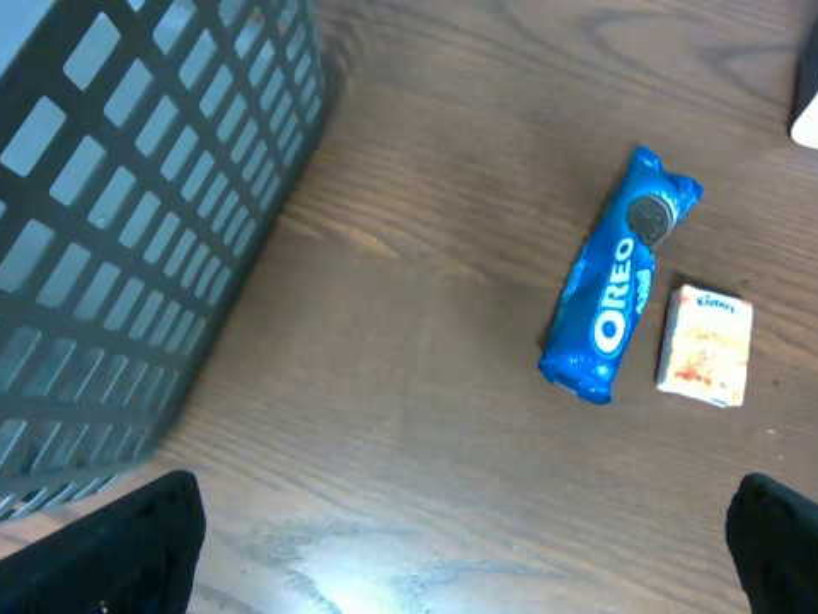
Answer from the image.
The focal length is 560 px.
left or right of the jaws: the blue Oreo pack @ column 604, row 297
Confirmed: right.

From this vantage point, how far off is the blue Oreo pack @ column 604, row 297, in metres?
Somewhere near 0.384 m.

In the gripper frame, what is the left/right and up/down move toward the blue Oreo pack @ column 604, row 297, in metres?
Move the gripper 0.098 m to the right and 0.090 m down.

